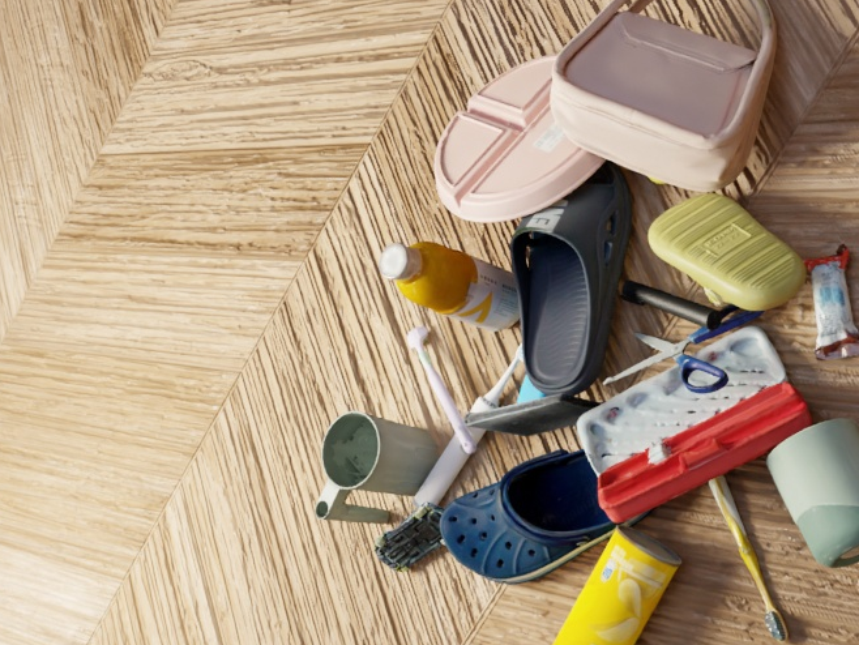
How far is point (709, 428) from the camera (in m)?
1.061
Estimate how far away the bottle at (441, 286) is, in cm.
122.6
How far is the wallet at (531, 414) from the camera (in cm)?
119.5
